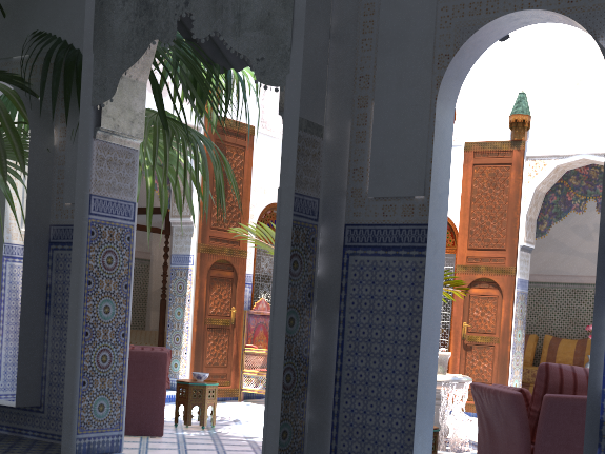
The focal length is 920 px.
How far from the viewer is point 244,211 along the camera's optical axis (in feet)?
28.1

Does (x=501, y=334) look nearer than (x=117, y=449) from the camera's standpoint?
No

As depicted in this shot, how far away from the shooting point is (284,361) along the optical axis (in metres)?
3.69

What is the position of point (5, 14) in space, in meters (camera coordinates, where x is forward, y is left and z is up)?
(5.26, 1.57, 1.11)

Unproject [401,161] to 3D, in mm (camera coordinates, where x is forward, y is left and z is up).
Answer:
(3674, -391, 253)

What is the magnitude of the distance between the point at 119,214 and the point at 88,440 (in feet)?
3.49

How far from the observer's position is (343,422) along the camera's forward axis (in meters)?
3.69

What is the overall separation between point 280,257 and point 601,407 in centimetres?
134

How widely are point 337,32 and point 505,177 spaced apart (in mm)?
4716

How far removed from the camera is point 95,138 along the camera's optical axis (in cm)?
435

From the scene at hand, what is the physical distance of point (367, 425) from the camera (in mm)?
3623

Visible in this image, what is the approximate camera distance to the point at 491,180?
8409 millimetres

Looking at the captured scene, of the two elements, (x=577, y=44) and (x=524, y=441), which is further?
(x=577, y=44)

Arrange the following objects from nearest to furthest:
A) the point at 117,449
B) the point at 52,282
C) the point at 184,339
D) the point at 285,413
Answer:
the point at 285,413 < the point at 117,449 < the point at 52,282 < the point at 184,339

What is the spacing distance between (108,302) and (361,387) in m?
1.38

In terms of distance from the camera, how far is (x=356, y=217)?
3.78 m

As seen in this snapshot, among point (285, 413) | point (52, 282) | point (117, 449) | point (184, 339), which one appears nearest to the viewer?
point (285, 413)

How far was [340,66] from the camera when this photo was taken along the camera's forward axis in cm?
393

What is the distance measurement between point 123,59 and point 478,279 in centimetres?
489

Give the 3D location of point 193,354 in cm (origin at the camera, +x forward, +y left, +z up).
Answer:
(806, 95, -111)

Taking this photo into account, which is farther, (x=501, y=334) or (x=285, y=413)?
(x=501, y=334)

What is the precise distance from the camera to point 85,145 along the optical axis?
436 centimetres

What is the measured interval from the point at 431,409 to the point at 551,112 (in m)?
5.38
